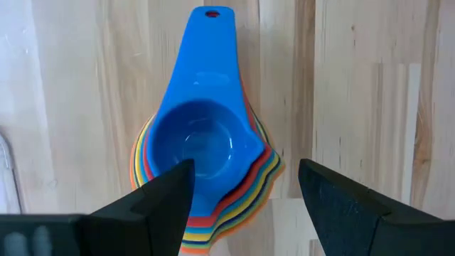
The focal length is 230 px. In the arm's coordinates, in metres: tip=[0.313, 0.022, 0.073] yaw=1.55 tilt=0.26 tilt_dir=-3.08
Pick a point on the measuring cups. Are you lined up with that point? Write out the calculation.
Measuring cups: at (199, 142)
Where the gripper would land: (249, 168)
Gap right in the picture ≈ -0.026 m
Gap up in the picture ≈ 0.011 m
Picture right, in the arm's axes = (cos(yaw), sin(yaw)) = (cos(1.55), sin(1.55)) = (0.021, 1.000)
Picture up, in the arm's axes = (-sin(yaw), cos(yaw)) = (-1.000, 0.021)
Move = gap right * picture right + gap up * picture up = -0.026 * (0.021, 1.000) + 0.011 * (-1.000, 0.021) = (-0.012, -0.026) m
Goal = tip + move = (0.313, 0.022) + (-0.012, -0.026) = (0.301, -0.004) m
Distance to move = sqrt((-0.012)^2 + (-0.026)^2) = 0.029 m
Lined up (within 0.02 m)? 0.029 >= 0.02, so no
